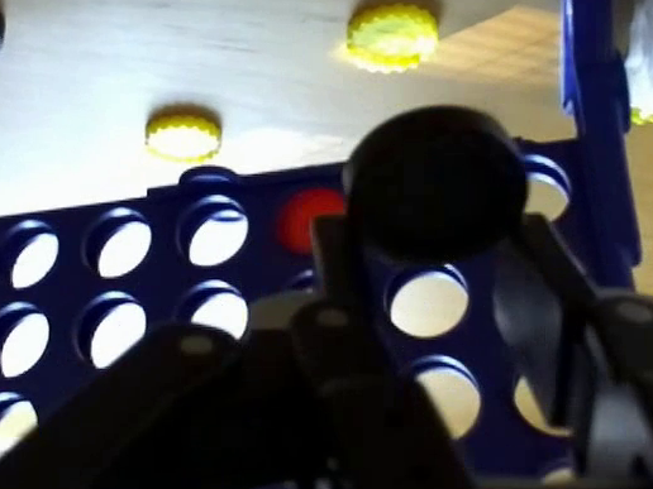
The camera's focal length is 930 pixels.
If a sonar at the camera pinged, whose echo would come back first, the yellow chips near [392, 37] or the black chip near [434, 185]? the black chip
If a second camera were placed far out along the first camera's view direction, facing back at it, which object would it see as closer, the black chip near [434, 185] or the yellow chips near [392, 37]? the yellow chips
